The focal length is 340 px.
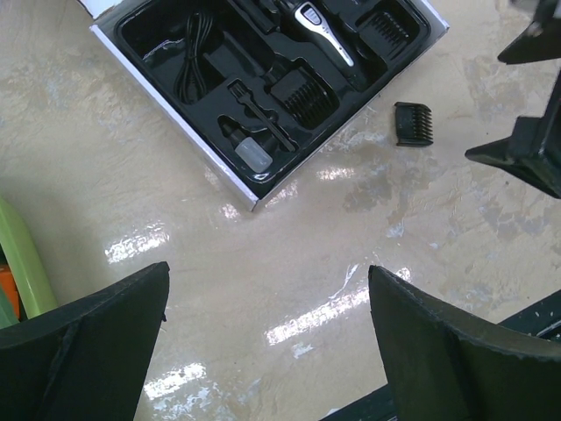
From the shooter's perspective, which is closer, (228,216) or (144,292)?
(144,292)

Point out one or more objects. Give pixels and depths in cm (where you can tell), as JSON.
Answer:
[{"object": "silver-headed clipper", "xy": [321, 24], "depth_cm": 33.3}, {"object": "black cord", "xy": [194, 61]}]

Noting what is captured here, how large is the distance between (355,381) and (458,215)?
0.702ft

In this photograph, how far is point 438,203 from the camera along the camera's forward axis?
38.5 centimetres

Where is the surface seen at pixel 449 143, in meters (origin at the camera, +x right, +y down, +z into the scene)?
(0.191, -0.082, 0.398)

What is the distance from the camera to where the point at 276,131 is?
308 millimetres

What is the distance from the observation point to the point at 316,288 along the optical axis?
0.349m

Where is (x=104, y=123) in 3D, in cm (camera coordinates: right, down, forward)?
(-18.0, -8.9, 33.6)

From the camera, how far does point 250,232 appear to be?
34.6cm

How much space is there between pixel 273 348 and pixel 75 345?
276mm

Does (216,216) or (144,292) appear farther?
(216,216)

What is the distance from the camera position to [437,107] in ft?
1.317

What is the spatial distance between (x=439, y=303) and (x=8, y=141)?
38.9cm

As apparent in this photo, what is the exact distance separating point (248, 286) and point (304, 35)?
9.92 inches

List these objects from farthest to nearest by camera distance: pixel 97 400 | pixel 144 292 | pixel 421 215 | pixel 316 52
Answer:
pixel 421 215 → pixel 316 52 → pixel 144 292 → pixel 97 400

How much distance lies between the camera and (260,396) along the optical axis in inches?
12.87

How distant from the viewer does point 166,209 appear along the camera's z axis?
335 millimetres

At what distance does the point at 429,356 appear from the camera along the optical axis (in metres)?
0.086
